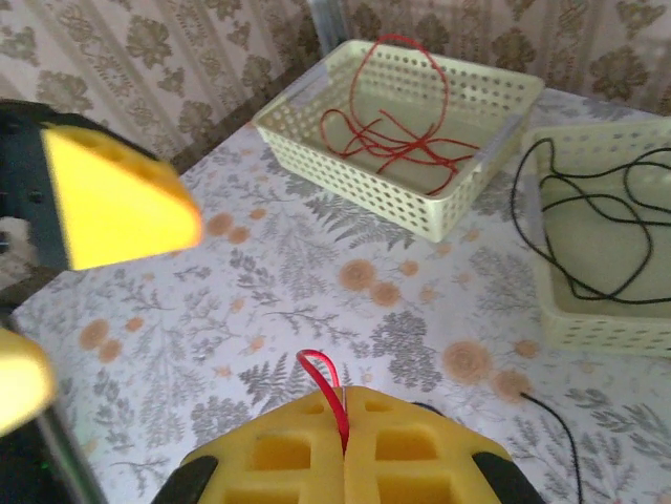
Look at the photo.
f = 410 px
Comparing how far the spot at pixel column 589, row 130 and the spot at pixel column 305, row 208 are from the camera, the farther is the spot at pixel column 305, row 208.
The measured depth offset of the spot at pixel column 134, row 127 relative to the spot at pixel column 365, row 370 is 23.7 centimeters.
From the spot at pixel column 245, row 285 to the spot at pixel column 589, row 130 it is 39.6 centimeters.
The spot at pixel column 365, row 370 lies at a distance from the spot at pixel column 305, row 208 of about 23.1 centimeters.
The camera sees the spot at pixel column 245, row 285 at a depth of 48.2 centimeters.
